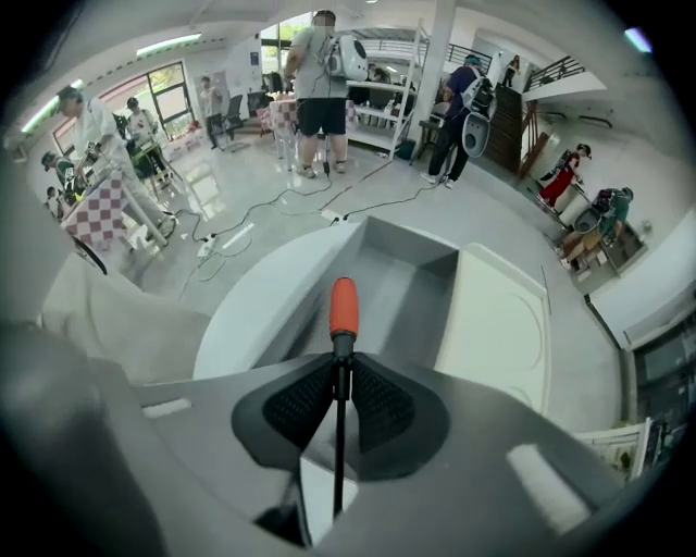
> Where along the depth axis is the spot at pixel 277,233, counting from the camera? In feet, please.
Along the camera's viewing axis, the spot at pixel 277,233 is 3.8 feet out.
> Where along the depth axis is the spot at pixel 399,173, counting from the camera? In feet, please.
Along the camera's viewing axis, the spot at pixel 399,173 is 6.2 feet out.
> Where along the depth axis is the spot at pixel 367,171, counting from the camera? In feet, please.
Along the camera's viewing axis, the spot at pixel 367,171 is 6.0 feet out.
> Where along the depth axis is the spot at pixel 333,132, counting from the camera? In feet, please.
Along the camera's viewing axis, the spot at pixel 333,132 is 4.5 feet out.
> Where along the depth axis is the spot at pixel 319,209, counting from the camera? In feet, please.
Along the camera's viewing axis, the spot at pixel 319,209 is 4.4 feet out.
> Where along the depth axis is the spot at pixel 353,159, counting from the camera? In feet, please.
Along the camera's viewing axis, the spot at pixel 353,159 is 6.6 feet out.
